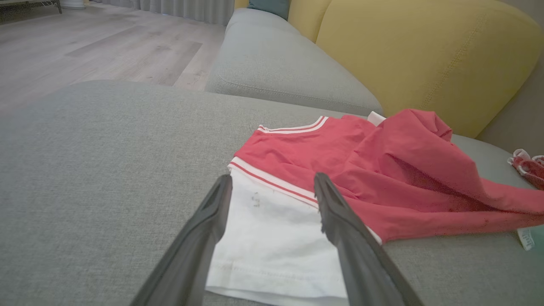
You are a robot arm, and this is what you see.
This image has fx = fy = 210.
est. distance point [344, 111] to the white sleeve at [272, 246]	55 centimeters
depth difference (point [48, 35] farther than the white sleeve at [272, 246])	126 centimeters
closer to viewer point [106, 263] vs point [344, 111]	Point [106, 263]
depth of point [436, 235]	21 centimeters
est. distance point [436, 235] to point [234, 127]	27 centimeters
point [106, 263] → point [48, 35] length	227 centimeters
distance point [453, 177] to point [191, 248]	26 centimeters
